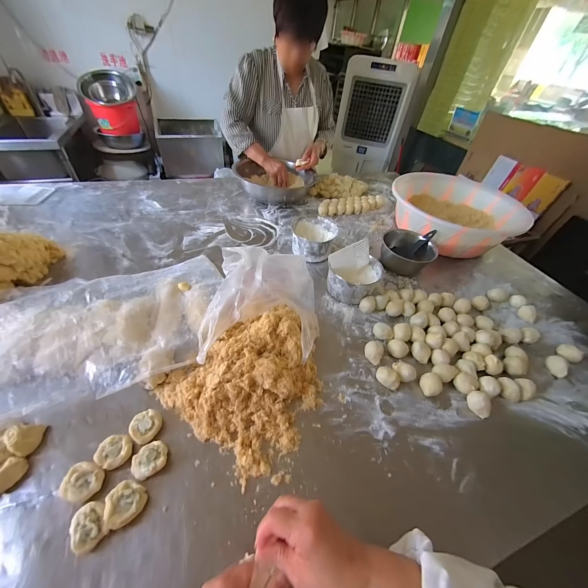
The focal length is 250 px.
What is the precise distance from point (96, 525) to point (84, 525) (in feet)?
0.045

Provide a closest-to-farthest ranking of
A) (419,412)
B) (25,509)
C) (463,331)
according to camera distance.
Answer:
(25,509) → (419,412) → (463,331)

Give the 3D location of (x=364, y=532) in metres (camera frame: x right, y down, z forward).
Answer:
(0.111, 0.375, 0.400)

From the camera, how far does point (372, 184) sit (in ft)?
4.407

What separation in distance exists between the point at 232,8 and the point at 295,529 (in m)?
2.775

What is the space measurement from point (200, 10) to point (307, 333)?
98.95 inches

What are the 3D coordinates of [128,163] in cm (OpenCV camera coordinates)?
(-131.8, -103.9, 202.0)

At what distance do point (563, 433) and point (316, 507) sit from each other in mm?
569

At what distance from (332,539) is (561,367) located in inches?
26.68

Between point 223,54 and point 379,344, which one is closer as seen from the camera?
point 379,344

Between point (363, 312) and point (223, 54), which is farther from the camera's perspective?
point (223, 54)

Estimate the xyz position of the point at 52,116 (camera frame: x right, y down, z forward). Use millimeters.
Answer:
(-1803, -1327, 1902)

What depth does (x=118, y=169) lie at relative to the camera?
1988 millimetres

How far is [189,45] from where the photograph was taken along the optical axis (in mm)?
1897

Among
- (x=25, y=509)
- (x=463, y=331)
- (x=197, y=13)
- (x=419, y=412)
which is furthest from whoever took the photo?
(x=197, y=13)

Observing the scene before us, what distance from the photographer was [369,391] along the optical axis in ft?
1.812

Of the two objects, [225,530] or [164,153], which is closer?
[225,530]

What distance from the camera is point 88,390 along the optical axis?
47.4 cm

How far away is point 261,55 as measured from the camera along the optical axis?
1043 millimetres

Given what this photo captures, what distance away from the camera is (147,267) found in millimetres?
751

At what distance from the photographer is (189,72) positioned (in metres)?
2.000

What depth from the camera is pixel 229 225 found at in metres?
0.938

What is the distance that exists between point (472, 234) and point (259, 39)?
2203 mm
